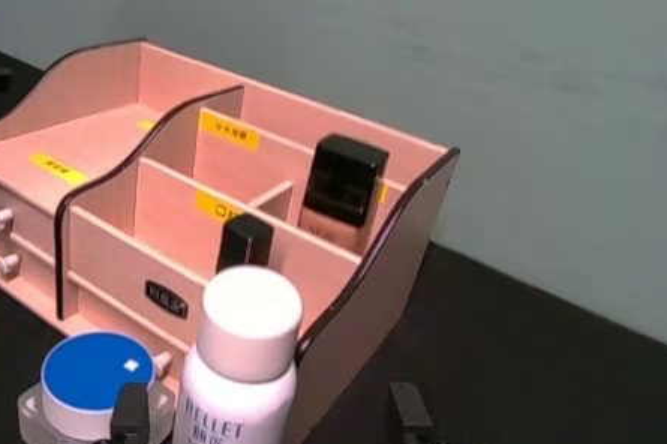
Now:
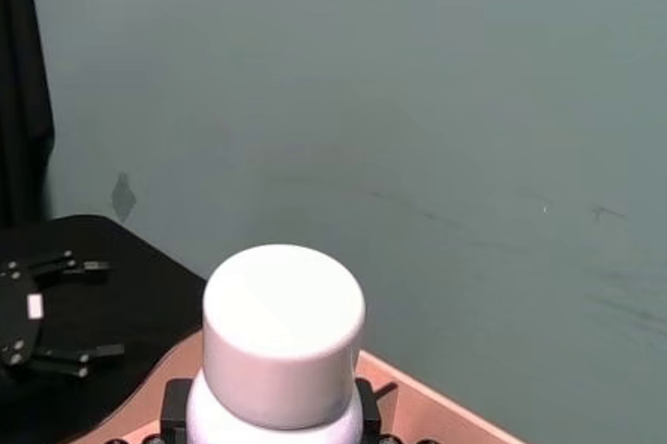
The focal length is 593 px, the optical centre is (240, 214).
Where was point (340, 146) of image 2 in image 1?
out of view
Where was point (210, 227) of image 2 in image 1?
[73, 29]
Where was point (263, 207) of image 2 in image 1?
[124, 1]
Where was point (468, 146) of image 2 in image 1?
out of view
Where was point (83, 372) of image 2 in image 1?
out of view
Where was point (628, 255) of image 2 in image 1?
[415, 1]
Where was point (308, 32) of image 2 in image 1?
out of view
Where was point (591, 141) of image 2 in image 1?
out of view
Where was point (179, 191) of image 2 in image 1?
out of view
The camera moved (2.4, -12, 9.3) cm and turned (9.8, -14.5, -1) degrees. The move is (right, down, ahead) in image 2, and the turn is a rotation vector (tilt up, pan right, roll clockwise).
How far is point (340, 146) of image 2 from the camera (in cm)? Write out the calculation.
In image 1: out of view, so can't triangulate
Estimated depth ≈ 53.8 cm
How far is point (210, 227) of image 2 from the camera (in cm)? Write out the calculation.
In image 1: (73, 29)
Lens distortion: small
Without the rotation = (73, 29) rotated by (-9.8, 14.5, 1) degrees = (233, 139)
Disparity in y = 139 − 227 = -88 px
Pixels from centre = 139 − 214 = -75 px
Depth = (focal length × move down − pixels from centre × move ahead) / disparity = (593 × (-12) − (-75) × 9.3) / (-88) = (-7116 − (-697.5)) / (-88) = -6418.5 / (-88) = 72.9 cm
